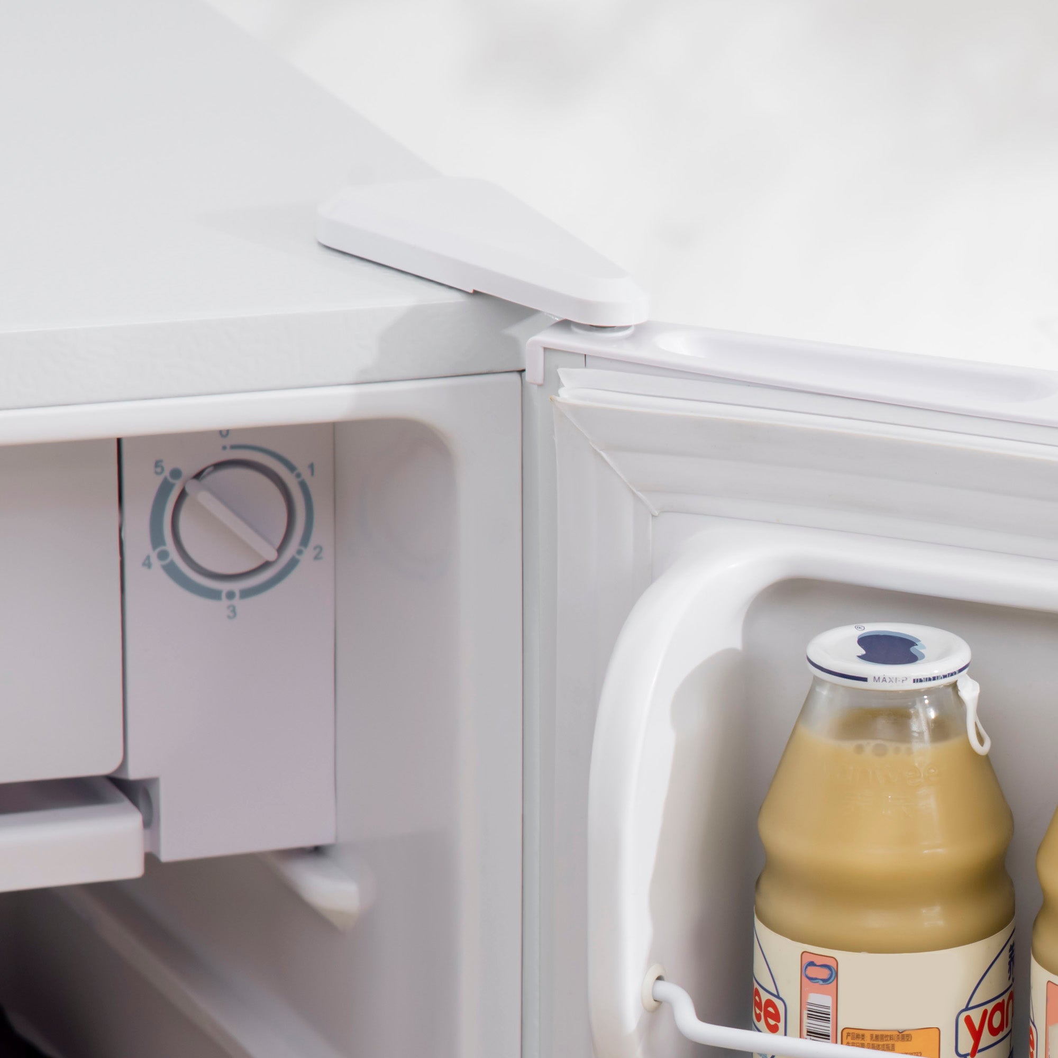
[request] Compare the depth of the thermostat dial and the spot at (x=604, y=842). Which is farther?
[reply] The thermostat dial.
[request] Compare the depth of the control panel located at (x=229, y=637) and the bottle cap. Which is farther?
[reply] The control panel.
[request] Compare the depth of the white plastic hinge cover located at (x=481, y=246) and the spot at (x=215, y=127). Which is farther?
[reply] The spot at (x=215, y=127).
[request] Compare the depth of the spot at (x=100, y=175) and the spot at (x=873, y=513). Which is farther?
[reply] The spot at (x=100, y=175).
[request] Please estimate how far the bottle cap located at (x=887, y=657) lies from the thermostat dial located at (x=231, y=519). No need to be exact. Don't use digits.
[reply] Twenty centimetres.
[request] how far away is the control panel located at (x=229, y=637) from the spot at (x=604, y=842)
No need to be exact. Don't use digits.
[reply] Sixteen centimetres.
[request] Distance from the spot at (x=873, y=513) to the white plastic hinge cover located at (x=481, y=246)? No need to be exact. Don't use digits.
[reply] Fourteen centimetres.
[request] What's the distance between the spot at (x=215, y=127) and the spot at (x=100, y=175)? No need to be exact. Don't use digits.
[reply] Six centimetres.
